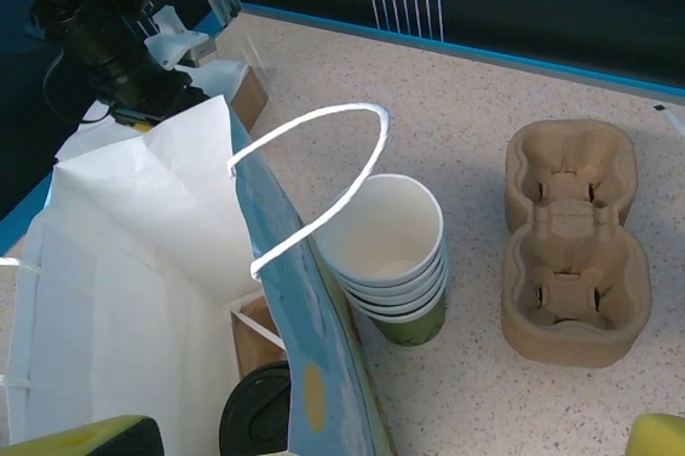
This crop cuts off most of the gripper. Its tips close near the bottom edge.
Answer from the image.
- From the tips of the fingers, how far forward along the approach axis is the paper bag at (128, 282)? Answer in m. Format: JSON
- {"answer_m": 0.211}
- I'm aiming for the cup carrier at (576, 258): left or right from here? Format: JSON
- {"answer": "right"}
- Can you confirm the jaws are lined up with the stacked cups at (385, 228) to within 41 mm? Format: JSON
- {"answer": false}
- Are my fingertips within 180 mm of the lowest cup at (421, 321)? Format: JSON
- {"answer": false}
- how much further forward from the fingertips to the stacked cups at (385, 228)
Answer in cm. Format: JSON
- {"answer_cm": 29.1}
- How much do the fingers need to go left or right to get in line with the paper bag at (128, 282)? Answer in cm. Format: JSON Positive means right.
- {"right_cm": -17.5}
